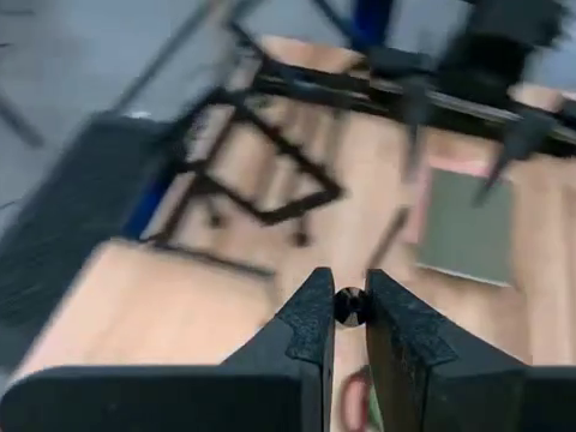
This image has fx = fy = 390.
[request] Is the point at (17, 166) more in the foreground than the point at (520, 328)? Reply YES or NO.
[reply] NO.
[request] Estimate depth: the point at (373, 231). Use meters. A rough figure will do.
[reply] 0.60 metres.
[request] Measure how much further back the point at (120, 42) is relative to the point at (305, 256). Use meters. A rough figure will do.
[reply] 1.57 metres.
